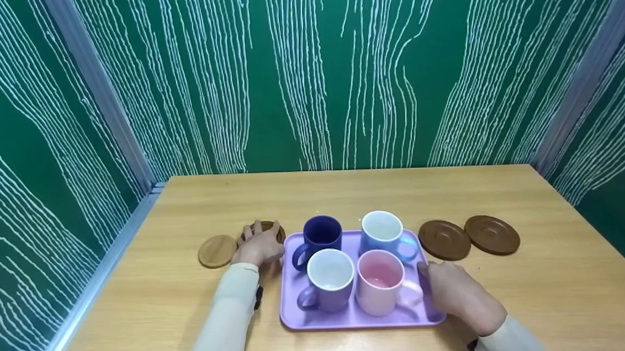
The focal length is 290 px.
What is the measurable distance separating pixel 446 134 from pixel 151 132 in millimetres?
844

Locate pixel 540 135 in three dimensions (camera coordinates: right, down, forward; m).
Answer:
(0.645, -0.114, 0.851)

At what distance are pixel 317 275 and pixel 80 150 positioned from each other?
626 mm

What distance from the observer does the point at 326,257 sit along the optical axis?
0.523m

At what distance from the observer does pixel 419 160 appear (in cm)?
90.1

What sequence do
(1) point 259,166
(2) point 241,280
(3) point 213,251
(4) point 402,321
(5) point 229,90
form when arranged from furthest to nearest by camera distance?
(1) point 259,166 → (5) point 229,90 → (3) point 213,251 → (4) point 402,321 → (2) point 241,280

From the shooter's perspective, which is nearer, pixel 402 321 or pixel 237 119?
pixel 402 321

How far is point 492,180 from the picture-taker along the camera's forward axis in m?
0.849

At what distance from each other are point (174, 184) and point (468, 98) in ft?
2.854

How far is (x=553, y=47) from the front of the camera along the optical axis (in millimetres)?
704

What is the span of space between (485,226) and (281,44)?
0.639 metres

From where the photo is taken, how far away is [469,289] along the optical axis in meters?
0.469

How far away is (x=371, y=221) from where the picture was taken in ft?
1.961

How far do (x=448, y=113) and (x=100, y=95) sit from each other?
91.5 centimetres

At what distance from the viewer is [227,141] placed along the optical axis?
2.771ft

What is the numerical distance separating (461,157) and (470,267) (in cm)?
38.9

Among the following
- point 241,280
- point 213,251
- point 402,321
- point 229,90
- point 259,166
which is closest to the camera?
point 241,280

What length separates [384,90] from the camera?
0.749m

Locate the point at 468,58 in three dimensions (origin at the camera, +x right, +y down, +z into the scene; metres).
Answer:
(0.372, -0.279, 0.709)

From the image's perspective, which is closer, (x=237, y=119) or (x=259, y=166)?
(x=237, y=119)

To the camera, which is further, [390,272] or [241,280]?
[390,272]

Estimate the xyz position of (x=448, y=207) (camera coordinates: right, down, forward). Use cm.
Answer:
(34.5, 8.2, 75.5)

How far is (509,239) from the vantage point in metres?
0.665
